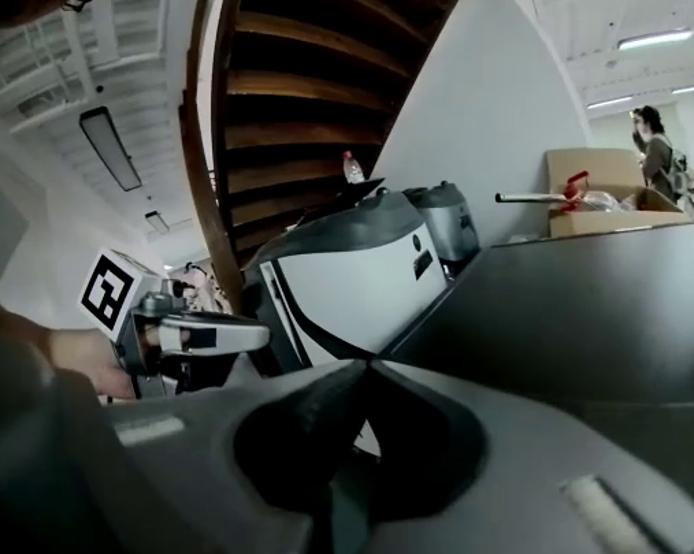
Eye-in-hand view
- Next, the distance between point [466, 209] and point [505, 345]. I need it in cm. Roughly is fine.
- Looks like 114 cm.
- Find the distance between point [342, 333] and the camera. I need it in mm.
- Estimated at 518 mm.
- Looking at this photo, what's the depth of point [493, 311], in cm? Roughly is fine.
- Close to 26 cm.
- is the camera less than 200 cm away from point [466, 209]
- Yes.
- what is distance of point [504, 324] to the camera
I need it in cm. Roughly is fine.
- Roughly 22 cm from the viewpoint.
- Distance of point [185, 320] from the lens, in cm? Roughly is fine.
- I'd estimate 17 cm.
